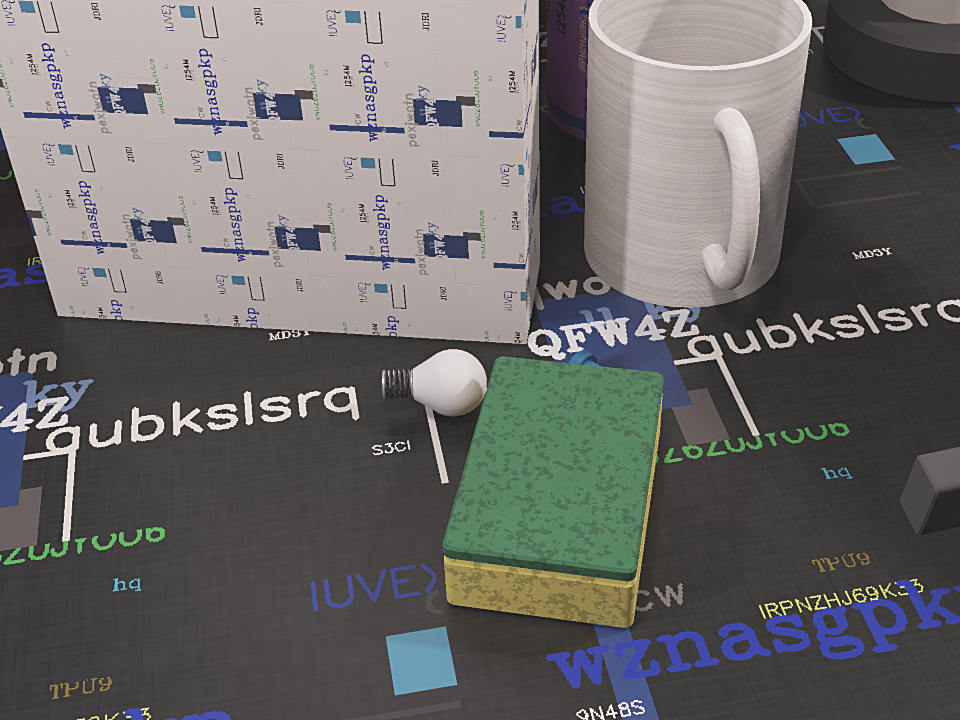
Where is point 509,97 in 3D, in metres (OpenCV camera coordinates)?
(0.011, -0.094, 0.486)

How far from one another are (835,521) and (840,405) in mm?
62

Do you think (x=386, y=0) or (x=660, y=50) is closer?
(x=386, y=0)

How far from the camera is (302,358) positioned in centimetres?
56.0

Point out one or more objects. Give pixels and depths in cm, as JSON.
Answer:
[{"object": "bulb", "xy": [440, 383], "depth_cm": 51.4}, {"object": "mug", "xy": [688, 142], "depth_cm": 52.4}]

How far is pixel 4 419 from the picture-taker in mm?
538

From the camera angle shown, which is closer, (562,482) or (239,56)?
(562,482)

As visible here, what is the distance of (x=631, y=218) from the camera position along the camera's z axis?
1.831 feet

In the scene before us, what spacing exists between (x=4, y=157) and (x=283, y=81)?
0.26m

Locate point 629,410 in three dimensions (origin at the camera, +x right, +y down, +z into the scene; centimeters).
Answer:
(5.4, 1.8, 48.5)

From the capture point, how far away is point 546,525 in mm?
445

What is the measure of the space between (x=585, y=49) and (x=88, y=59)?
0.24 m

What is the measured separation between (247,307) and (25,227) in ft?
0.47

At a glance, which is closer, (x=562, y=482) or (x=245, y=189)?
(x=562, y=482)

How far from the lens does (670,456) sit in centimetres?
51.0

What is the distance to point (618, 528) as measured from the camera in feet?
1.45

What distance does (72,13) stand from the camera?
487 mm

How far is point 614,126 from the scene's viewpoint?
1.766ft
